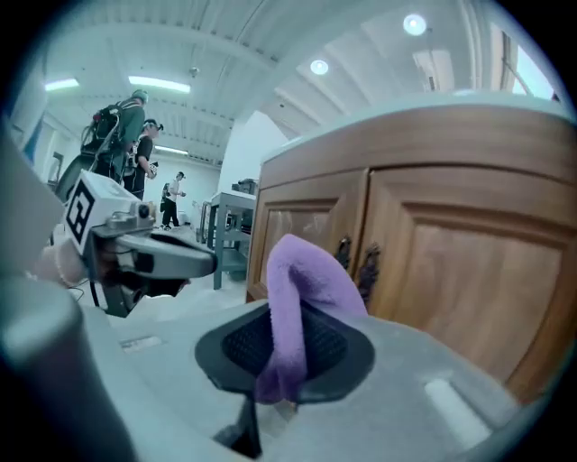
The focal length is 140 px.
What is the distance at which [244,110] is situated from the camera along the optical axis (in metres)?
2.287

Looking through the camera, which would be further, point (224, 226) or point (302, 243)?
point (224, 226)

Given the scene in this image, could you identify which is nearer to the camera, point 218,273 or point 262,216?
point 262,216

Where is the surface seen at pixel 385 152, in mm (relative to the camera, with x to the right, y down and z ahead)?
(109, -91, 124)

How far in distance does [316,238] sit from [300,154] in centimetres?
15.9

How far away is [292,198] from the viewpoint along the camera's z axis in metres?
0.250

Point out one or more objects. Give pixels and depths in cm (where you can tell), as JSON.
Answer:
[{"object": "cloth", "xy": [303, 288], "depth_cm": 9.0}, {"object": "doors", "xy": [452, 263]}]

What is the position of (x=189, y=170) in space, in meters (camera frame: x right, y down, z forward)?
(-3.641, -2.234, 4.053)

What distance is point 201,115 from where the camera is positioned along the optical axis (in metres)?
2.335

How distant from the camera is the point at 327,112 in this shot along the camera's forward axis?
3674 millimetres

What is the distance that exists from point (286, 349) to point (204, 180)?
227.33 inches

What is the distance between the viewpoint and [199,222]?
8.295 ft

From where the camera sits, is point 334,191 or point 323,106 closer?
point 334,191

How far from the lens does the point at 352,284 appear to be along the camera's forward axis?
0.097 meters

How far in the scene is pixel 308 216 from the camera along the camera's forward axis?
22.4 centimetres

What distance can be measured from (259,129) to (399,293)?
4332mm

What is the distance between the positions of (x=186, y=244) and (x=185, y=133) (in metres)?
5.375

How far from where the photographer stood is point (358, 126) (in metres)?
0.148
